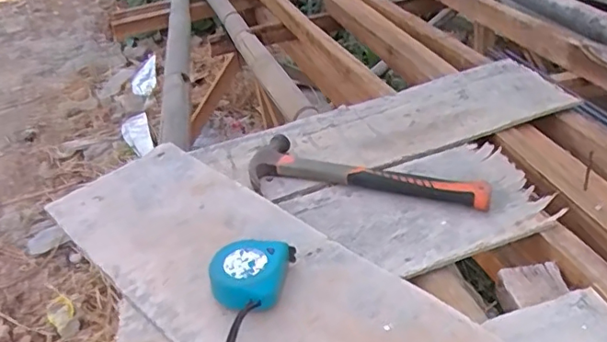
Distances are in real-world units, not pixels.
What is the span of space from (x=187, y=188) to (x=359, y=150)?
26.5 cm

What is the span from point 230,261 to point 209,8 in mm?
1615

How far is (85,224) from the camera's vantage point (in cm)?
76.9

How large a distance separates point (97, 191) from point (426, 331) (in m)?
0.518

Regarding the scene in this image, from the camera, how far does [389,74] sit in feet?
9.374

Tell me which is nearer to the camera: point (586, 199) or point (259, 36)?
point (586, 199)

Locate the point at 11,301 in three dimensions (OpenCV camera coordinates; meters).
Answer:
(-1.140, 0.508, 2.205)

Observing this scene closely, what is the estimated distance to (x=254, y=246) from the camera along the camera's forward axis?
2.024ft

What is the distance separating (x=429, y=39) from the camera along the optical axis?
1239 millimetres

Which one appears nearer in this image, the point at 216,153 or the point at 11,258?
the point at 216,153

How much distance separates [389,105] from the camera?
962 millimetres

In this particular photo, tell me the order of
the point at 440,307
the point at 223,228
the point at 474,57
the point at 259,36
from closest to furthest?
the point at 440,307 → the point at 223,228 → the point at 474,57 → the point at 259,36

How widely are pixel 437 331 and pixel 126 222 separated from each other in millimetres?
429

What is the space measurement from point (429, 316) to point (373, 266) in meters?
0.097

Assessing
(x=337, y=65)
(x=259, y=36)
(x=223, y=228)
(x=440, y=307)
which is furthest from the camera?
(x=259, y=36)

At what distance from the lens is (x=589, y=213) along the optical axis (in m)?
0.661

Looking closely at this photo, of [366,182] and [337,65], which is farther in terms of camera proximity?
[337,65]

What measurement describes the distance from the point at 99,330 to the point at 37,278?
1.716 ft

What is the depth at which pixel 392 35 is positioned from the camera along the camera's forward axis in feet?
4.003

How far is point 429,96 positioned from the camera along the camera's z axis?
38.02 inches

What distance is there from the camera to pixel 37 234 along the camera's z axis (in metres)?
2.557

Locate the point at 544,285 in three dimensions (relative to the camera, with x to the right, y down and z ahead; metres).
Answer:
(0.259, 0.123, 0.606)

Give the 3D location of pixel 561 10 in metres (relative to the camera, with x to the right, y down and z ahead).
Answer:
(0.636, -0.396, 1.393)
